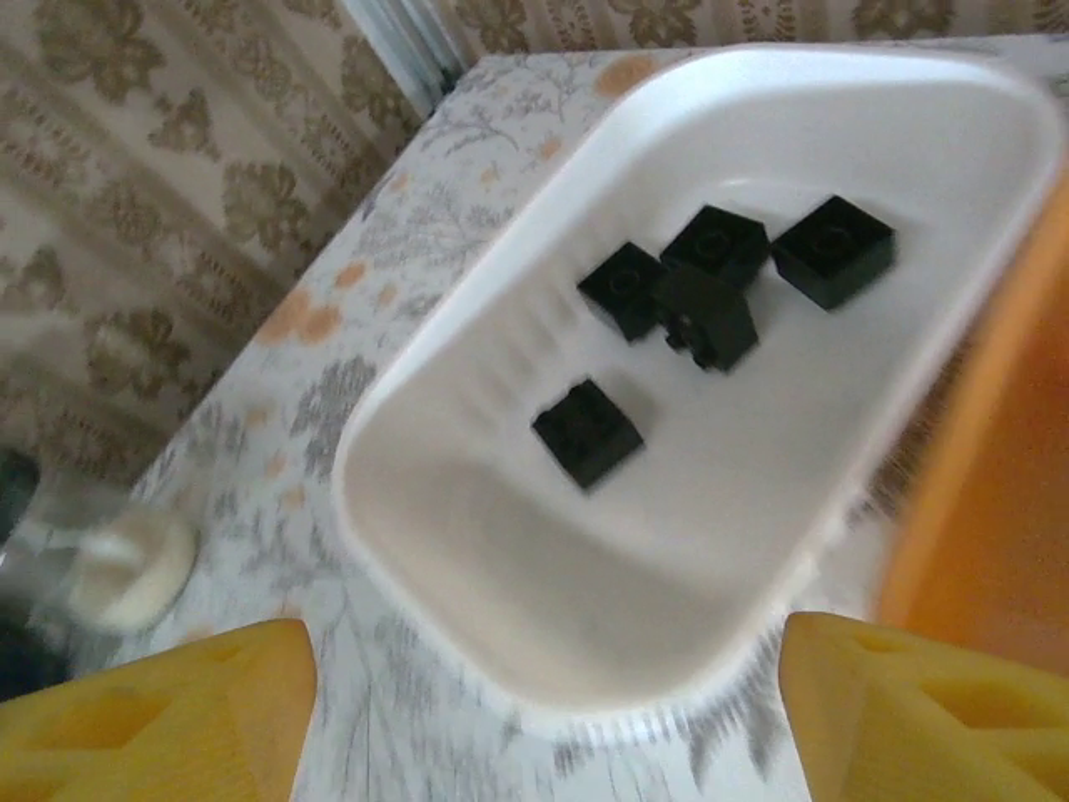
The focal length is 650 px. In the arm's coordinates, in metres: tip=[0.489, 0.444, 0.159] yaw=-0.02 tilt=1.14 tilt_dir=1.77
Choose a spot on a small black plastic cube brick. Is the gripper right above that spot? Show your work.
Small black plastic cube brick: at (837, 249)
Where the gripper would land: (738, 770)
Offset right in the picture ~ 0.075 m
Offset up in the picture ~ 0.160 m
Picture right, in the arm's axes = (cos(yaw), sin(yaw)) = (cos(-0.02), sin(-0.02)) = (1.000, -0.020)
Picture up, in the arm's axes = (-sin(yaw), cos(yaw)) = (0.020, 1.000)
Move = offset right * picture right + offset up * picture up = 0.075 * (1.000, -0.020) + 0.160 * (0.020, 1.000) = (0.078, 0.159) m
New position = tip + move = (0.489, 0.444) + (0.078, 0.159) = (0.567, 0.603) m
Length of the move = sqrt(0.078**2 + 0.159**2) = 0.177 m
Lined up (within 0.02 m)? 0.177 >= 0.02, so no
